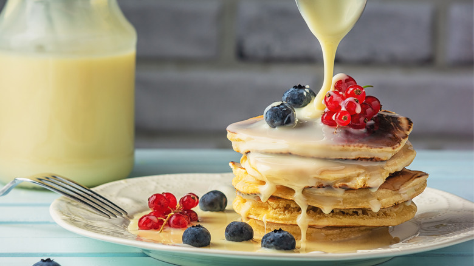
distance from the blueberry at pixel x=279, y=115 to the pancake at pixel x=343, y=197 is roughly 4.7 centimetres
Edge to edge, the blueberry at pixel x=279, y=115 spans 1.5 centimetres.
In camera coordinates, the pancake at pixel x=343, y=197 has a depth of 41.1 centimetres.
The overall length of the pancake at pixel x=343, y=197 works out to 8.5 centimetres.
